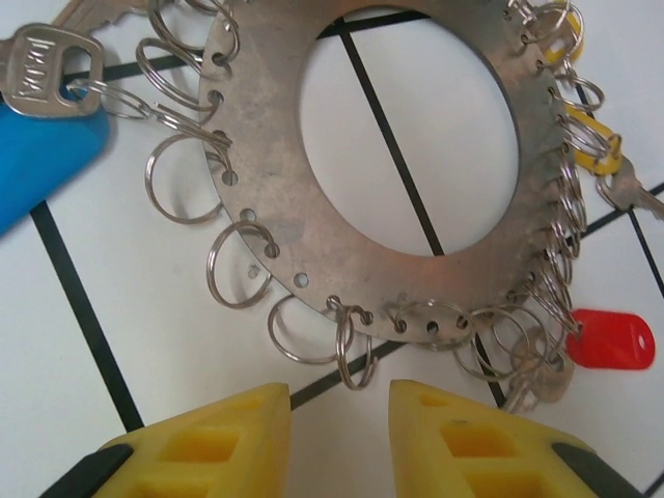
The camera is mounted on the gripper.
(1) To approach the blue tag at [45, 153], should a gripper at the image's centre head left or right in the picture?
a. right b. left
Solution: b. left
(2) The blue tag at [45, 153] gets reached by a sideways scan starting at the image centre if the scan goes which way, left or right?
a. right b. left
Solution: b. left
(3) When packing items in order from the camera's right side to its left side, would the gripper be packed after the red tag at [616, 341]?
a. yes b. no
Solution: a. yes
(4) Relative to the gripper, which way, right or left in the camera view, is the red tag at [616, 341]'s sideways misalignment?
a. right b. left
Solution: a. right
(5) A list sorted from nearest to farthest from the camera puts the blue tag at [45, 153] before the red tag at [616, 341]. Is that order correct or wrong?
a. wrong b. correct
Solution: b. correct
